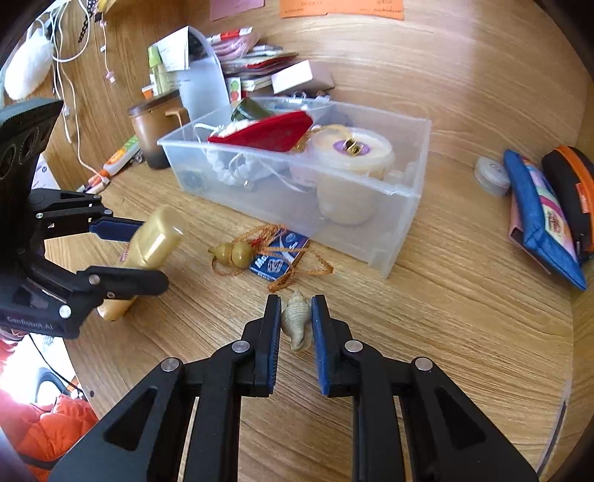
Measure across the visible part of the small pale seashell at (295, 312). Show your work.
Physical size: about 3.5 cm
Edge pixels: (294, 291), (298, 352)
Size in the image = sqrt((298 - 294)^2 + (352 - 291)^2) = 61 px
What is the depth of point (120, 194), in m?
0.278
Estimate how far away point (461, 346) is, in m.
0.118
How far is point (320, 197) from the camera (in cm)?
14.5
